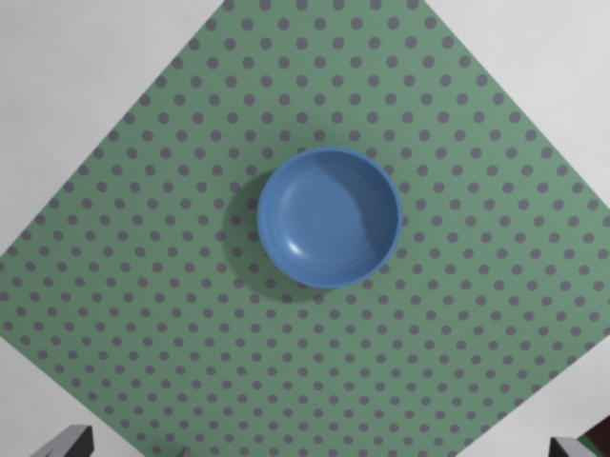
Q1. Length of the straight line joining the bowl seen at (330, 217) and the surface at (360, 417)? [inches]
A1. 6.8 in

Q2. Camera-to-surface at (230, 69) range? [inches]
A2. 12.8 in

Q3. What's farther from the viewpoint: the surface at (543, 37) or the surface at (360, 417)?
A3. The surface at (360, 417)

